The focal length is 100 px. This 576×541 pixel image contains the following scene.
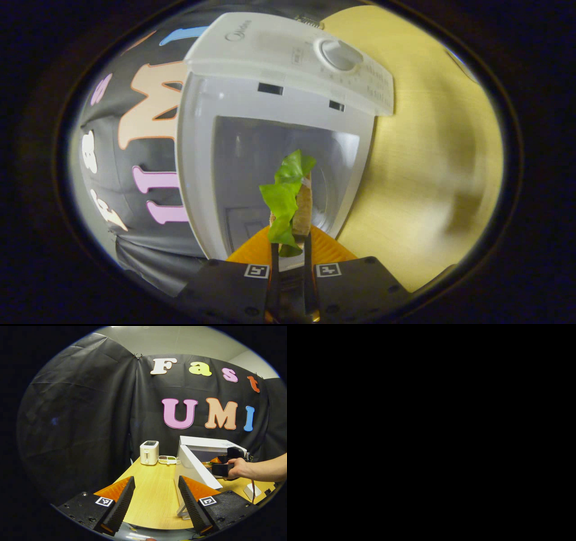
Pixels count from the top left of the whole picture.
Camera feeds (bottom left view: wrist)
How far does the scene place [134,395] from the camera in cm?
84.5

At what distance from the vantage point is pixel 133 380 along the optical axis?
2.630 feet

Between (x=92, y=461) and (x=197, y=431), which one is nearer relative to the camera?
(x=92, y=461)

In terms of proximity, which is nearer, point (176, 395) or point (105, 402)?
point (105, 402)

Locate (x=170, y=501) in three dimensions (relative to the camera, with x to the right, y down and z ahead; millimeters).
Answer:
(106, 338, 304)

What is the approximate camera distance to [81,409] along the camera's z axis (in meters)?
0.440

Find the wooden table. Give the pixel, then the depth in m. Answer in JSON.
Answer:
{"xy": [156, 496], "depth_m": 0.345}

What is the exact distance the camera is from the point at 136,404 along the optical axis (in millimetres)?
850

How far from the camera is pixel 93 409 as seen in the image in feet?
1.671

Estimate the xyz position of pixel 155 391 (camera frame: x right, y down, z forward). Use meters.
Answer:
(0.102, -0.443, 0.811)

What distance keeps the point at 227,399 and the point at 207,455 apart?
67.3cm

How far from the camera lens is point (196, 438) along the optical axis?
23.39 inches

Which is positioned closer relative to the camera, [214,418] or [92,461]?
[92,461]

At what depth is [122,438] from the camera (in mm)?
786

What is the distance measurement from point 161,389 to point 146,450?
0.627 m

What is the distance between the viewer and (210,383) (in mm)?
601

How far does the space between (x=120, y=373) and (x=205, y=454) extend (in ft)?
2.917

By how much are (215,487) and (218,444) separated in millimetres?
425
